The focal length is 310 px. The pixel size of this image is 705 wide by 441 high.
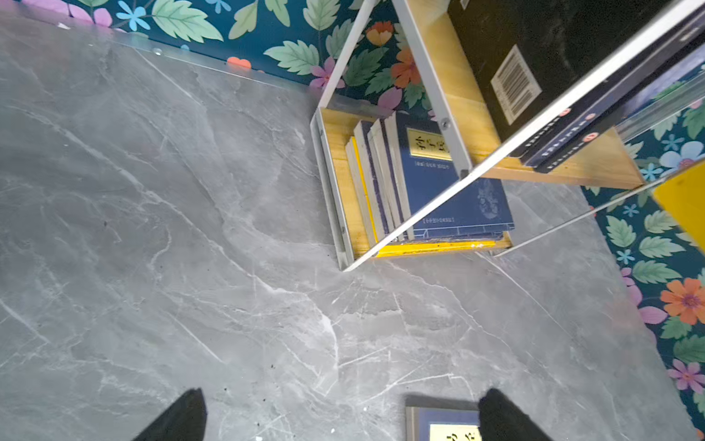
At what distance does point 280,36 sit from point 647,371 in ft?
2.77

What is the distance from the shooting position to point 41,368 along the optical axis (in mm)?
215

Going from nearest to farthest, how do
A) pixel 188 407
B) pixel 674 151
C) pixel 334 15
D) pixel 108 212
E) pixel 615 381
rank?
pixel 188 407 → pixel 108 212 → pixel 334 15 → pixel 615 381 → pixel 674 151

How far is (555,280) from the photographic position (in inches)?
22.35

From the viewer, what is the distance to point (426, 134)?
36.3cm

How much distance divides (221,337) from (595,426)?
553mm

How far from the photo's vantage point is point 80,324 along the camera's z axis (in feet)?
0.78

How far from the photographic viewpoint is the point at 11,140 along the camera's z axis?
26.6cm

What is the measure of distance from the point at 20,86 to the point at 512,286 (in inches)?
25.65

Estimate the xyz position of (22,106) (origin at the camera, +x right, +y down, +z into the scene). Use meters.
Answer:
(-0.307, -0.099, 0.282)

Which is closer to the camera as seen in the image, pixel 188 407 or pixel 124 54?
pixel 188 407

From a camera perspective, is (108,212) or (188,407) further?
(108,212)

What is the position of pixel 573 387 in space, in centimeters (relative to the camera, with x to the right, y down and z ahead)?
(34.0, 24.0, 47.3)

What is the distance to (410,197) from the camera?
0.33 m

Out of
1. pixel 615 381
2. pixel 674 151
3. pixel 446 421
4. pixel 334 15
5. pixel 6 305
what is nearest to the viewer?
pixel 6 305

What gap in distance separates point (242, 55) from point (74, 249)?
0.31 m

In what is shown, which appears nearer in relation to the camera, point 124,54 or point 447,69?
point 447,69

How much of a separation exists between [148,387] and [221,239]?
134 mm

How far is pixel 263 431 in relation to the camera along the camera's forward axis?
263mm

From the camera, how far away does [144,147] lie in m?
0.32

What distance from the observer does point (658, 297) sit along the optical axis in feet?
2.28

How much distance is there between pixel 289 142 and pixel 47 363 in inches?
12.10

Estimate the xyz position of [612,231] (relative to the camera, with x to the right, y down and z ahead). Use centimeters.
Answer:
(64.3, 2.8, 77.5)
